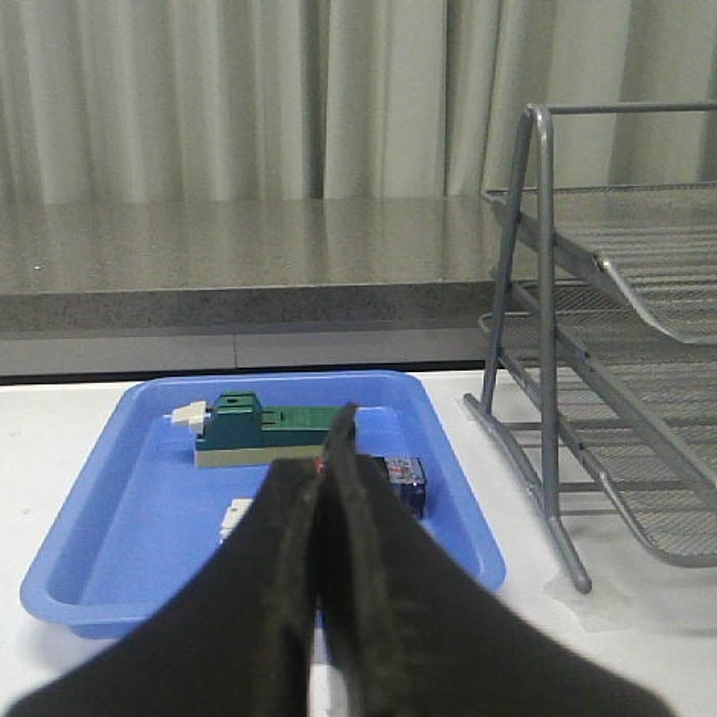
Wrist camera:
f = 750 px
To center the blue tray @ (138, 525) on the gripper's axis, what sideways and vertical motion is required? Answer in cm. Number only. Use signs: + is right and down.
(-11.2, 21.2)
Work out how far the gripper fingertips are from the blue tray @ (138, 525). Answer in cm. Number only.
39.6
